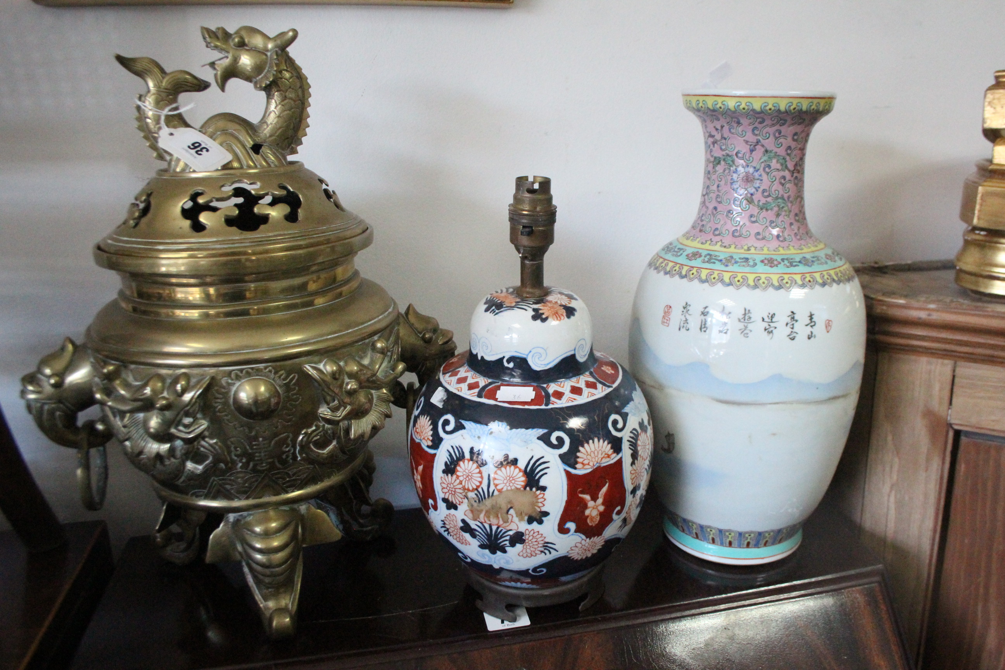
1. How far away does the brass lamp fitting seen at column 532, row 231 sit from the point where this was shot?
~666 millimetres
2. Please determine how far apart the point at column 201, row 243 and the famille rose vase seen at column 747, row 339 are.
~396 millimetres
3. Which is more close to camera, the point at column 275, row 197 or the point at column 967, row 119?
the point at column 275, row 197
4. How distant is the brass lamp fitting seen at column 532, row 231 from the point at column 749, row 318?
~176 millimetres
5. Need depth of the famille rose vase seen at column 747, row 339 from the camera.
~683 millimetres
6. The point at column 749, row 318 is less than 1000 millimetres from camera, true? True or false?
true
